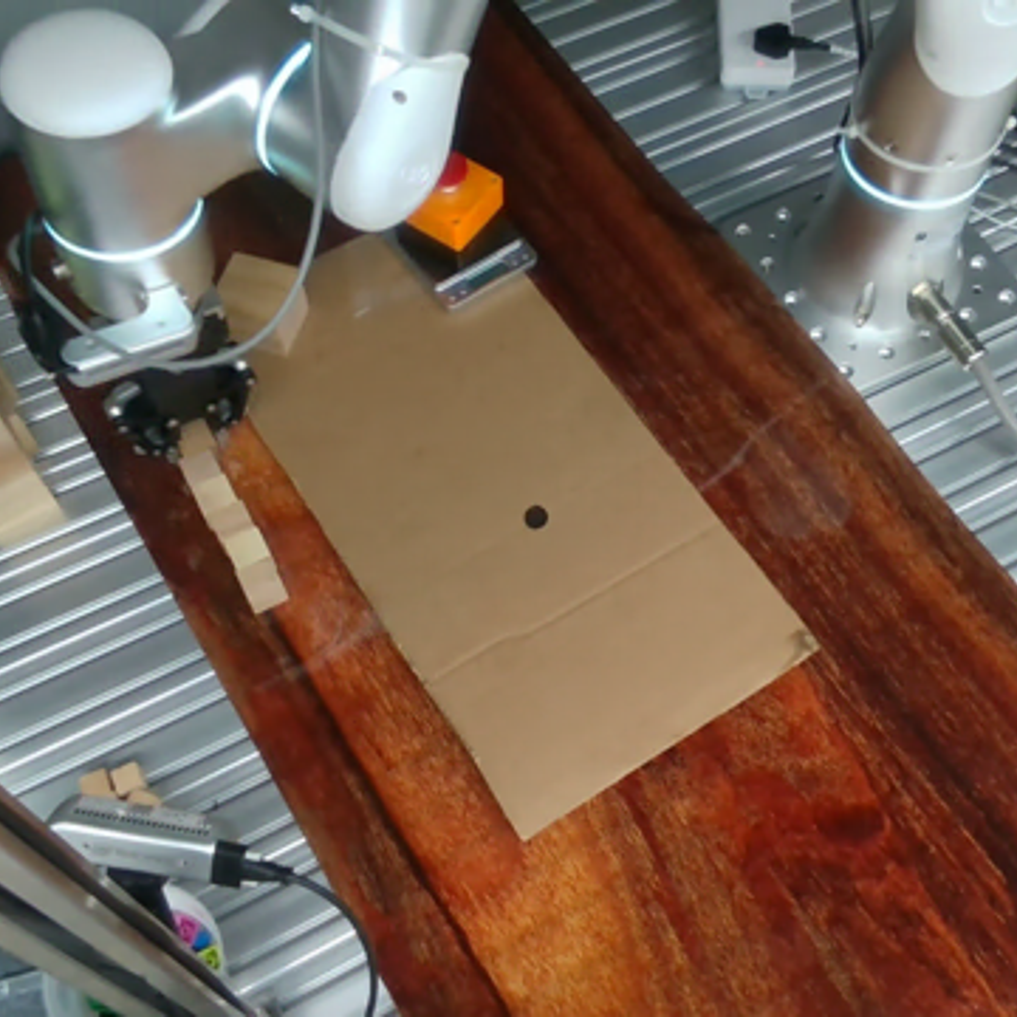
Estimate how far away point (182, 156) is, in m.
0.79
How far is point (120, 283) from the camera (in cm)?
85.1
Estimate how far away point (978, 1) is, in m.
0.89
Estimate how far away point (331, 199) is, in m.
0.80
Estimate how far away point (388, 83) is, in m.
0.77
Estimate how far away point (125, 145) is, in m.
0.75
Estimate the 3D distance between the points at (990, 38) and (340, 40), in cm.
46.0
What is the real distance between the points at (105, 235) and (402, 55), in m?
0.22
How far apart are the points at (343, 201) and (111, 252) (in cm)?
15.4
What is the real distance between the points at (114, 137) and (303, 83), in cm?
11.7
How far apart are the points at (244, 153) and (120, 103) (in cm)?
10.2
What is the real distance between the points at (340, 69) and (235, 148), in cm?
8.8
